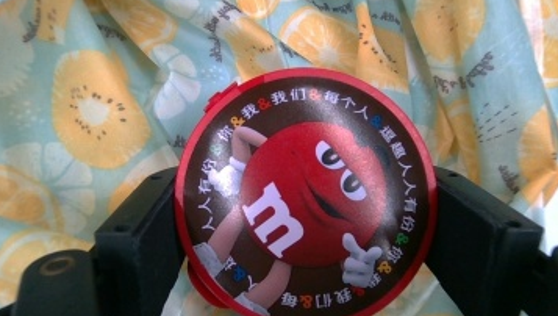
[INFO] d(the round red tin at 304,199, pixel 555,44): 157 mm
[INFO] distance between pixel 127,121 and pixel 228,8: 66 mm
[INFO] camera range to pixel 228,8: 149 mm
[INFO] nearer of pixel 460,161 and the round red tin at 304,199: the round red tin at 304,199
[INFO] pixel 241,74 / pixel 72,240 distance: 97 mm
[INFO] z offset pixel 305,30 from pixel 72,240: 56 mm
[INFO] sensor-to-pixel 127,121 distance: 131 mm
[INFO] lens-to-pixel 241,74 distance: 160 mm
